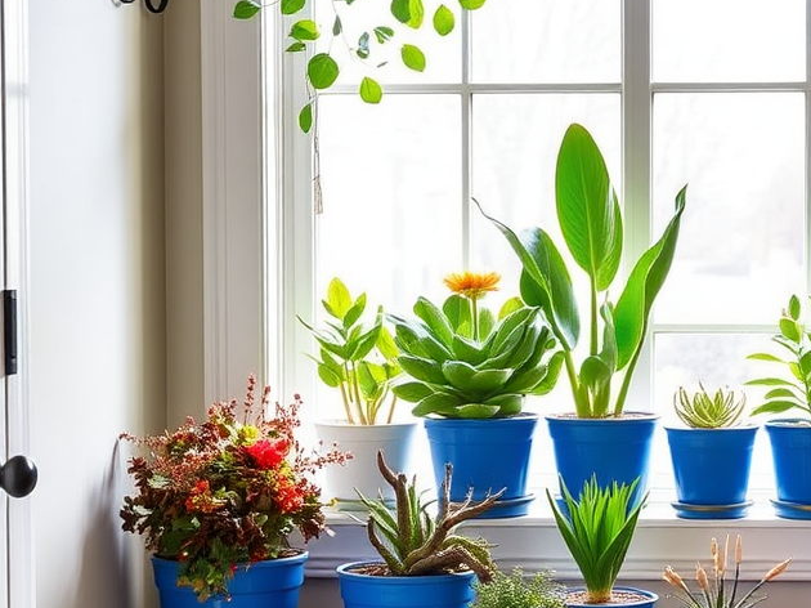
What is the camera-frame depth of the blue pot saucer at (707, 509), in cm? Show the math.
Edge pixels: (674, 511), (749, 509)
Real span across the line of sight ≈ 12.2 cm
Span in the image = √((749 - 674)² + (511 - 509)²) = 75 px
Focal length ≈ 1740 px
Distance from the camera = focal length · real span / span in the image = 1740 · 12.2 / 75 = 283.0 cm
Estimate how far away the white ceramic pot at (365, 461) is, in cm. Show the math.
Edge pixels: (315, 428), (417, 428)
Real span across the line of sight ≈ 16.5 cm
Span in the image = 417 - 315 = 102 px
Distance from the camera = focal length · real span / span in the image = 1740 · 16.5 / 102 = 281.5 cm
